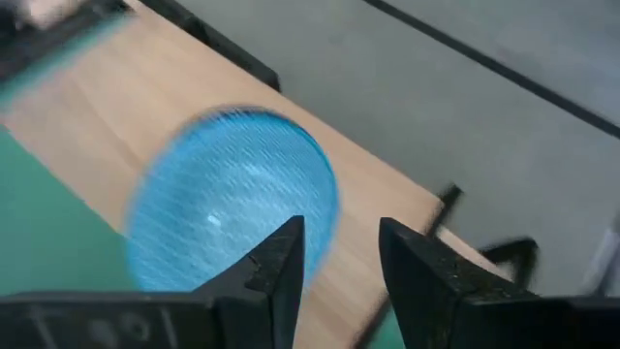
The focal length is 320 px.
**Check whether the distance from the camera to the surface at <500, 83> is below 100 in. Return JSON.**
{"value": true}

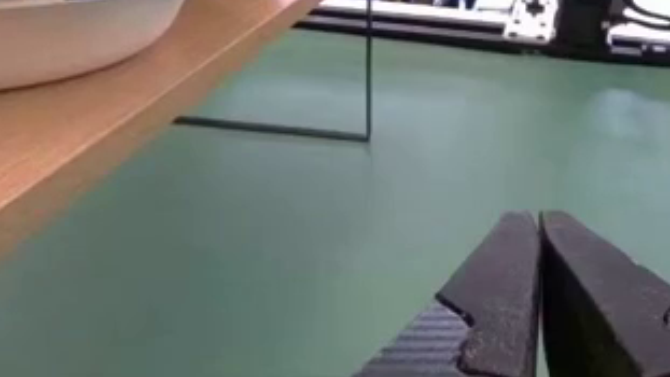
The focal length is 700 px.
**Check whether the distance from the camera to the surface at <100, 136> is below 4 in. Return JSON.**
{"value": false}

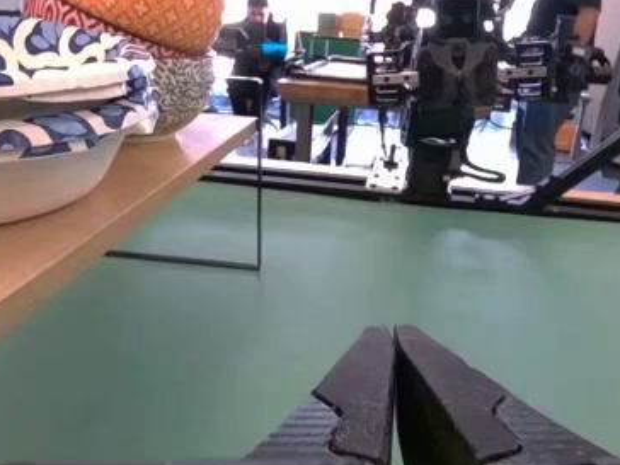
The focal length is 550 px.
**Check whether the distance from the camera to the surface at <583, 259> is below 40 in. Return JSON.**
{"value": true}

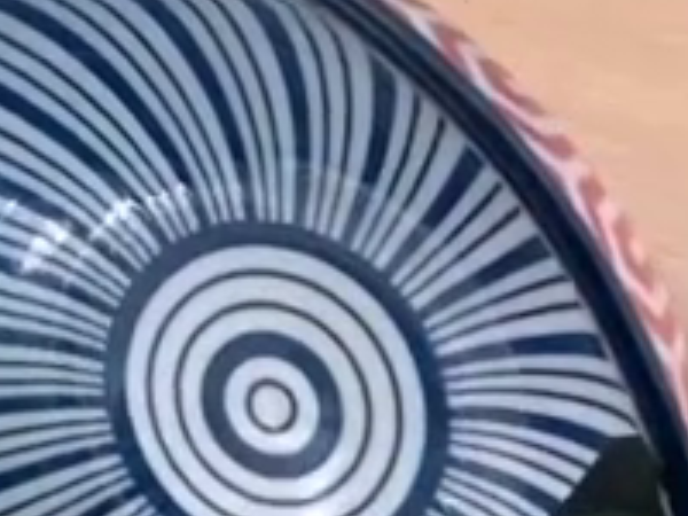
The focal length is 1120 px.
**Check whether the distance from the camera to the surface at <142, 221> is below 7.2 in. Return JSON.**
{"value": true}

